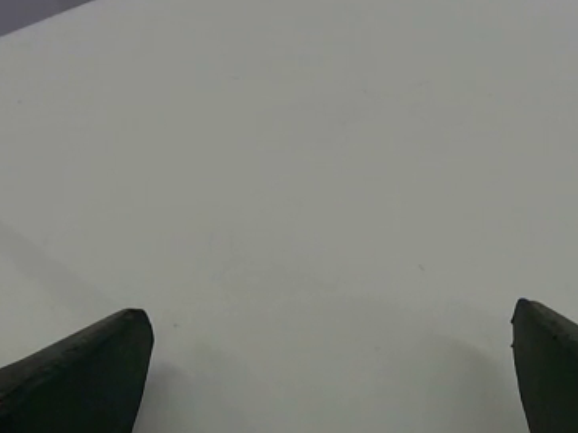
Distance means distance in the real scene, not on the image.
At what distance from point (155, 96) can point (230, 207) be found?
0.077 m

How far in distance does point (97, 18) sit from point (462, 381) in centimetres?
24.8

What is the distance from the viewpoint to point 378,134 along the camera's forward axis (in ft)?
0.760

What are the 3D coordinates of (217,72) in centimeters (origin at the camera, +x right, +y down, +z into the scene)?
(-2.9, -6.0, 26.9)

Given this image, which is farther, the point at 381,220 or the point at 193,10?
the point at 193,10

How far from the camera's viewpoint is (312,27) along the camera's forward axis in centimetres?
29.9

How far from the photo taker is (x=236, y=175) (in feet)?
0.704

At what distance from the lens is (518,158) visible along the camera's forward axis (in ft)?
0.709

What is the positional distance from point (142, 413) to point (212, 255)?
5.4 cm

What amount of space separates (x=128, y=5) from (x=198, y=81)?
86 millimetres

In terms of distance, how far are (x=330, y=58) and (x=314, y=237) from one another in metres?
0.115

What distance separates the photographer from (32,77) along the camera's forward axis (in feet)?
0.883

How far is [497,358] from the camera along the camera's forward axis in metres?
0.152

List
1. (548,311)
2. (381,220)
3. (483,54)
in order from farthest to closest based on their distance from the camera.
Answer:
(483,54) → (381,220) → (548,311)

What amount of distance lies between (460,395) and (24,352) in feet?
0.354

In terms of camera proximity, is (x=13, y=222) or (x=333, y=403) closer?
(x=333, y=403)

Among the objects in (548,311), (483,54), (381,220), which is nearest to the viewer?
(548,311)

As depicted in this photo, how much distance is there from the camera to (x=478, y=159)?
0.217 meters

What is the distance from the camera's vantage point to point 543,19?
294 millimetres

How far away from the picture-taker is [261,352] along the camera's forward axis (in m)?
0.157

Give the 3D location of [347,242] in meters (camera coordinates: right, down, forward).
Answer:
(0.018, 0.008, 0.187)

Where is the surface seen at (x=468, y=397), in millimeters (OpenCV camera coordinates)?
(42, 43, 144)
